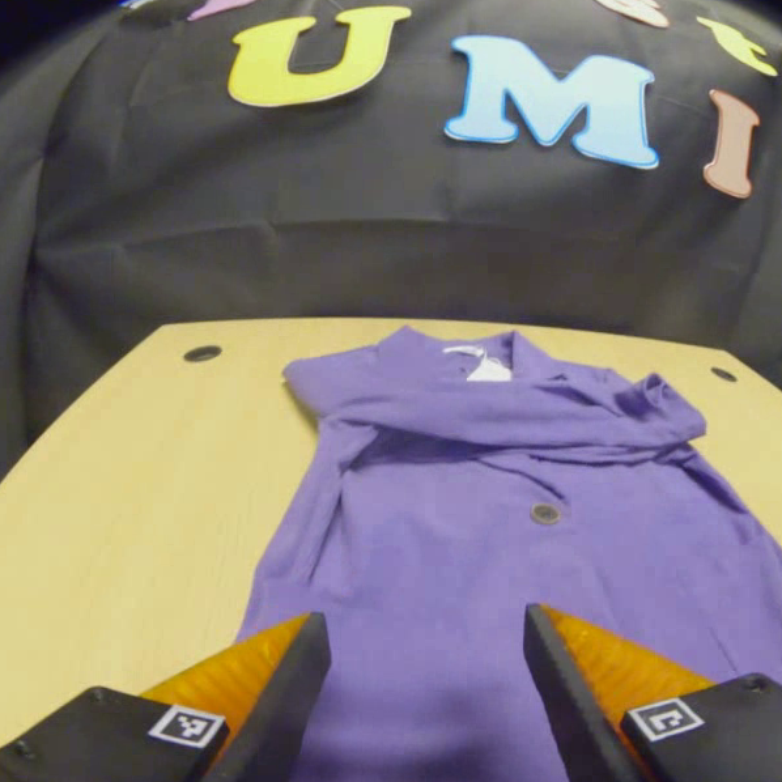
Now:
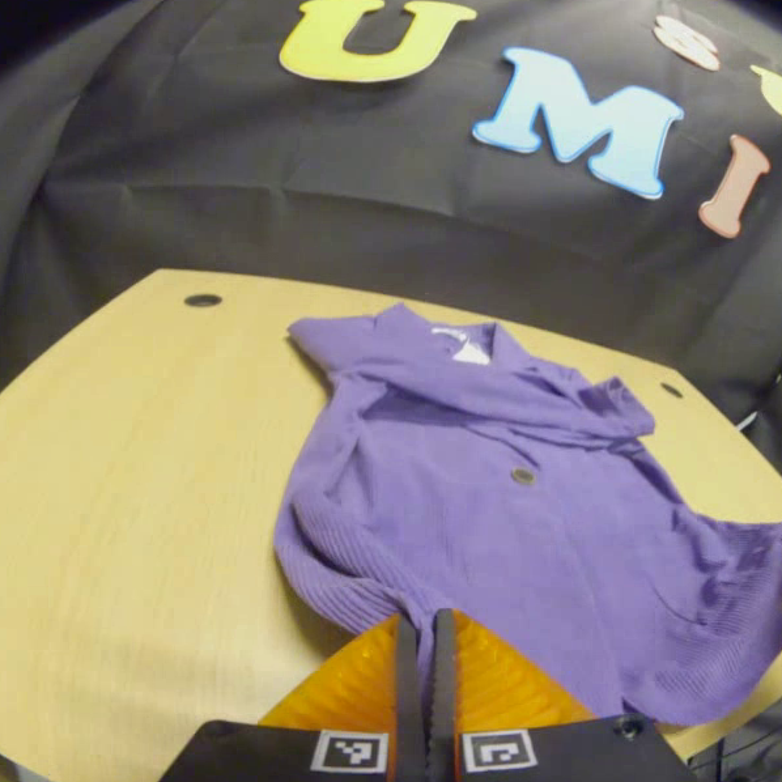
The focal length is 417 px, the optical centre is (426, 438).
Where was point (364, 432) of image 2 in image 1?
[348, 488]
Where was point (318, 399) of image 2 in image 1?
[309, 451]
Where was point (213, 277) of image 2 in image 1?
[216, 326]
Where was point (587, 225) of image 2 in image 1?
[589, 208]
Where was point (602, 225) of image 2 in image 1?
[605, 206]
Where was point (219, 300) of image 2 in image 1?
[218, 351]
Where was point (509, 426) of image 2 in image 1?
[530, 453]
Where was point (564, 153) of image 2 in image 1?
[545, 137]
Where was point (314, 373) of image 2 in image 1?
[307, 421]
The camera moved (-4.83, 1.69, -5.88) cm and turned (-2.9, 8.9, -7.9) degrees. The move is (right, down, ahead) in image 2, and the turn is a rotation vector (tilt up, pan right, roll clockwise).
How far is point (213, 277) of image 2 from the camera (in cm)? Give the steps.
Match in image 1: (216, 326)
Lens distortion: too large to triangulate
Depth by eye: about 64.6 cm
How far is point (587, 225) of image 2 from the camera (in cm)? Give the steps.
Match in image 1: (589, 208)
Lens distortion: too large to triangulate
Depth by eye: about 65.1 cm
